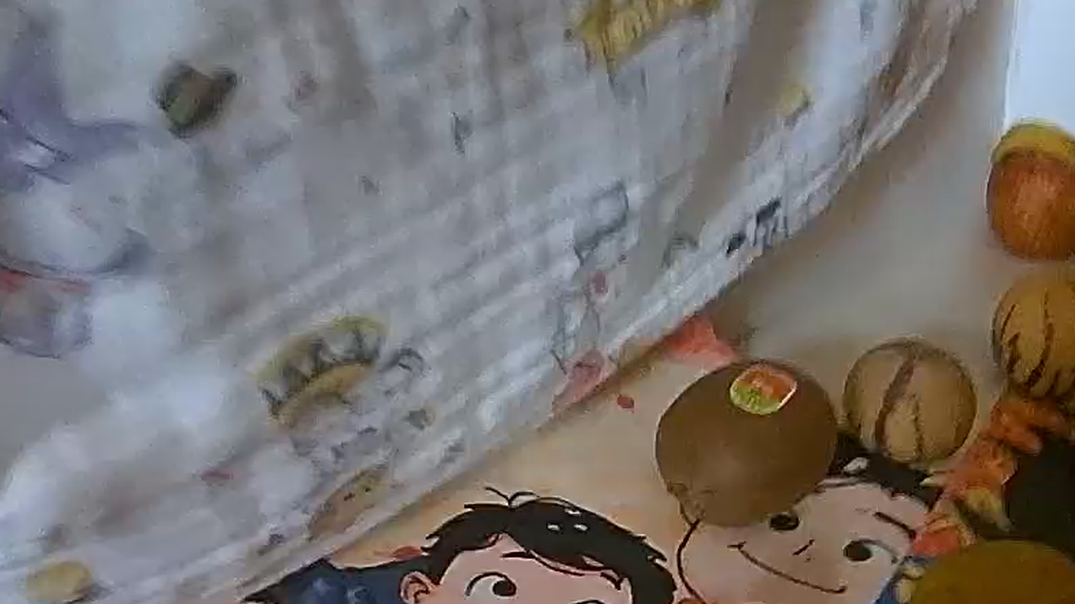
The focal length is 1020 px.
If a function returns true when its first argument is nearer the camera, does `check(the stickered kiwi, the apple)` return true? Yes
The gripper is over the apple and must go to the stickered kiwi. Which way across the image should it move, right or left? Left
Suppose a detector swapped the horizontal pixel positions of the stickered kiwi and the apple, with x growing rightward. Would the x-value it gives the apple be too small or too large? Too small
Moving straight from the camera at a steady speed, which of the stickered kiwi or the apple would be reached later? The apple
